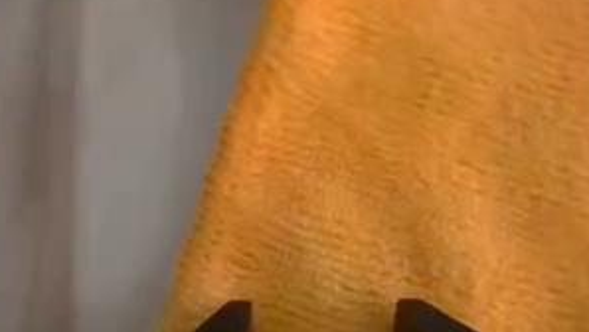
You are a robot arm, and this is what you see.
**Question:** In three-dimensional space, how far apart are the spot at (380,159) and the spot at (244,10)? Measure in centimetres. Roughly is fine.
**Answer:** About 4 cm, straight-line.

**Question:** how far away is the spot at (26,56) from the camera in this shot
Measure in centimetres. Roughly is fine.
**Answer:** Roughly 12 cm.

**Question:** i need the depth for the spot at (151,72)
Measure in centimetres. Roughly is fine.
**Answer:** Maybe 12 cm.

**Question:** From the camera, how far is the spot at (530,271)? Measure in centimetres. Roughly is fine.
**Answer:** The camera is 11 cm from the spot at (530,271).

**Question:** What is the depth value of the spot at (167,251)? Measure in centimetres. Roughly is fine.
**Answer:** Somewhere near 11 cm.

